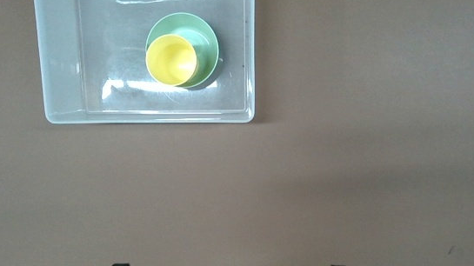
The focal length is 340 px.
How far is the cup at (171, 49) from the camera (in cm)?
55.2
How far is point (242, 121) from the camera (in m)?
0.52
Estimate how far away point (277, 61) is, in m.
0.59
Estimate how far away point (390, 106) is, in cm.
60.3
